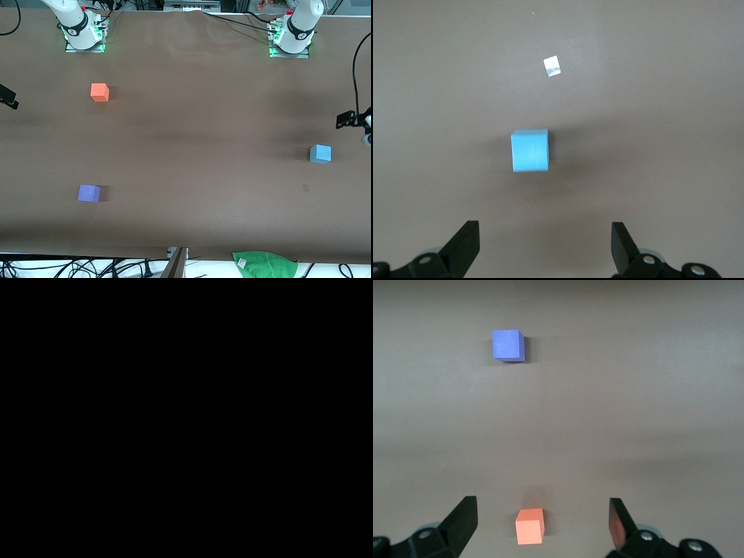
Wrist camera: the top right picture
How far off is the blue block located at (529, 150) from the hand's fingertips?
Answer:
Approximately 228 millimetres
